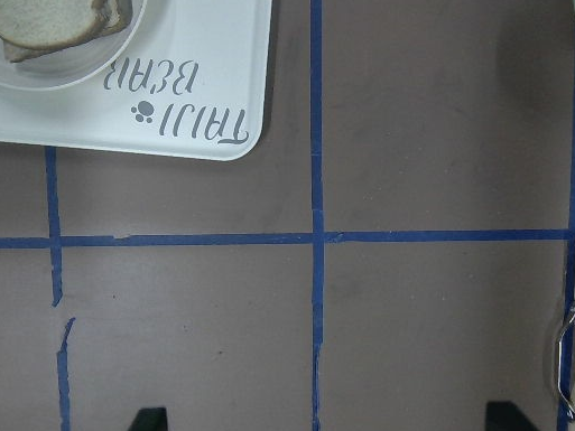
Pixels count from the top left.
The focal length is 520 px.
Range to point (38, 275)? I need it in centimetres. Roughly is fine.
49 cm

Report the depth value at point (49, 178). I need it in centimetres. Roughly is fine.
48 cm

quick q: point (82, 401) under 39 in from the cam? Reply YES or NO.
YES

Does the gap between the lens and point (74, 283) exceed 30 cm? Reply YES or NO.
YES

